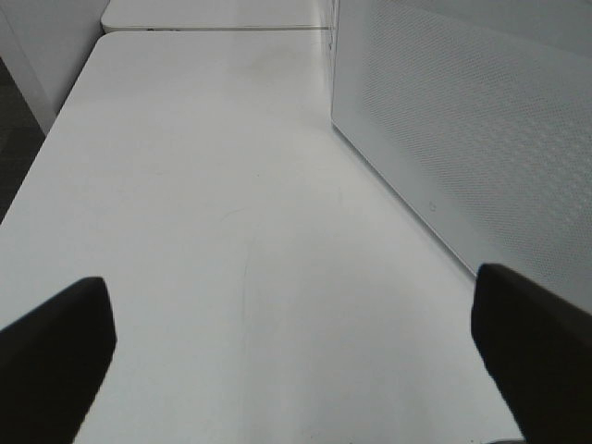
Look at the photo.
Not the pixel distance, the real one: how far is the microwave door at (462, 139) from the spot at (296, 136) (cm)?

22.3 cm.

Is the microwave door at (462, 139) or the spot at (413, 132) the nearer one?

The microwave door at (462, 139).

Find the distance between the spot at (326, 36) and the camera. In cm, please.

67.1 cm.

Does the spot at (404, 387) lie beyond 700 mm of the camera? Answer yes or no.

No.

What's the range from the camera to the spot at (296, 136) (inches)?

20.8 in.

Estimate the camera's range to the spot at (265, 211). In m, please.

0.455 m.

